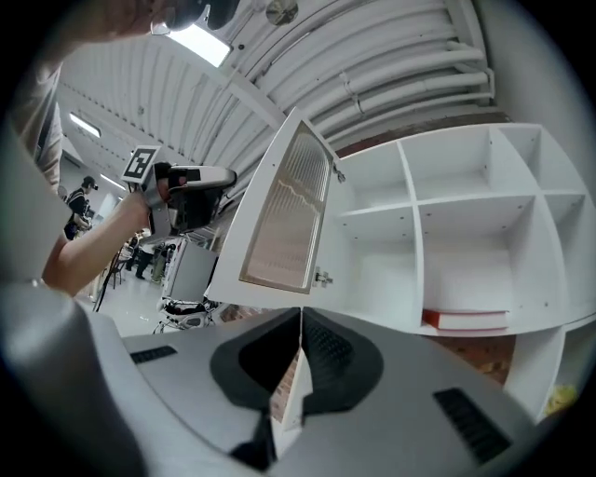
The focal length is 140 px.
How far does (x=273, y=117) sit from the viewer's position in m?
1.098

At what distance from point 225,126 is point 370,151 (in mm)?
1903

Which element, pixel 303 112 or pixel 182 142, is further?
pixel 182 142

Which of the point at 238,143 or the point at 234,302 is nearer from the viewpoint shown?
the point at 234,302

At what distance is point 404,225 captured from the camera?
0.408 m

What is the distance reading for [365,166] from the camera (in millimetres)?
568

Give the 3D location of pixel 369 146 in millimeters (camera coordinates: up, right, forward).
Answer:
(720, 537, 912)

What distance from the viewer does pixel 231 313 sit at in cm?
124.1

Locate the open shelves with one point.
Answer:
(466, 232)

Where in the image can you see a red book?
(466, 320)

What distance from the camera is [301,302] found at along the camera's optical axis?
355 millimetres

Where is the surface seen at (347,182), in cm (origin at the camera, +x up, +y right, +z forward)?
(27.5, 22.9, 62.9)

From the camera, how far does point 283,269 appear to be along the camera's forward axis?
0.326m

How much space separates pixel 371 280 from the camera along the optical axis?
522 millimetres

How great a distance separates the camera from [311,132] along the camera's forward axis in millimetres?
457

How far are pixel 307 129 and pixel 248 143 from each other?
167.1cm

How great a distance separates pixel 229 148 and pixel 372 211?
2266mm

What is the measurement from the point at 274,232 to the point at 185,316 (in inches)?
44.00

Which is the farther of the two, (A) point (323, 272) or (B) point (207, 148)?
(B) point (207, 148)
